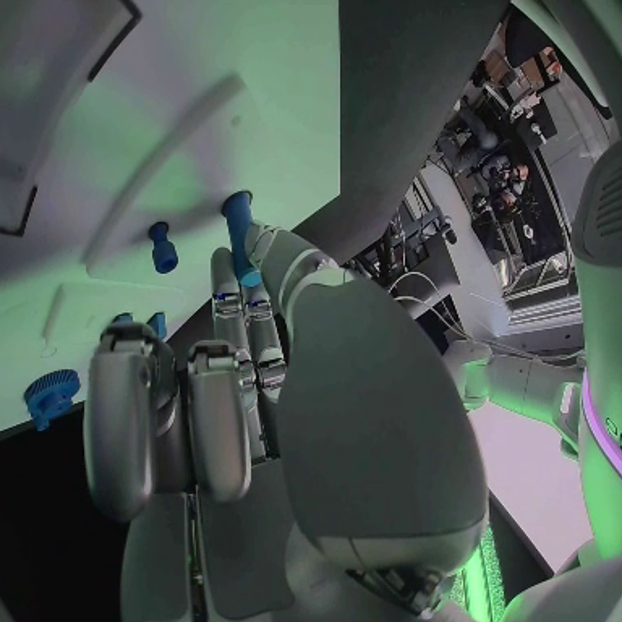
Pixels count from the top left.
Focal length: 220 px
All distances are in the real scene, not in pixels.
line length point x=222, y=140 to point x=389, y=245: 69.2 cm
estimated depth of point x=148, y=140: 6.5 cm
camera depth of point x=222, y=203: 12.4 cm
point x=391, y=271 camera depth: 74.3 cm
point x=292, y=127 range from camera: 11.3 cm
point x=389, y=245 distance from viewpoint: 69.9 cm
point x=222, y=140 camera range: 8.8 cm
